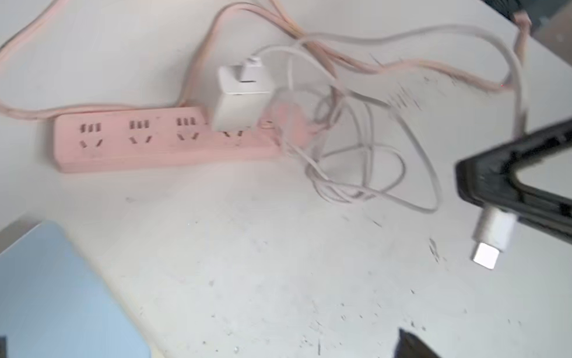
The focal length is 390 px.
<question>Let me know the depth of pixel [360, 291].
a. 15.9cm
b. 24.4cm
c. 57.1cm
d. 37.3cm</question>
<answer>d</answer>
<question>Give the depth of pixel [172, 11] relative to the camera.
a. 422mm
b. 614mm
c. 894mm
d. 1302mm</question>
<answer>a</answer>
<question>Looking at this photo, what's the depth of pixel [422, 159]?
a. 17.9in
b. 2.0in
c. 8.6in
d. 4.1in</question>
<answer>a</answer>
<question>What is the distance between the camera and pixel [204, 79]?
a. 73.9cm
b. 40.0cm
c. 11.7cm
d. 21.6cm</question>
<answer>b</answer>
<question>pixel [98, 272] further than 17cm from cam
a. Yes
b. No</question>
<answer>a</answer>
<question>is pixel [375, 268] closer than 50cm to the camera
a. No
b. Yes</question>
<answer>b</answer>
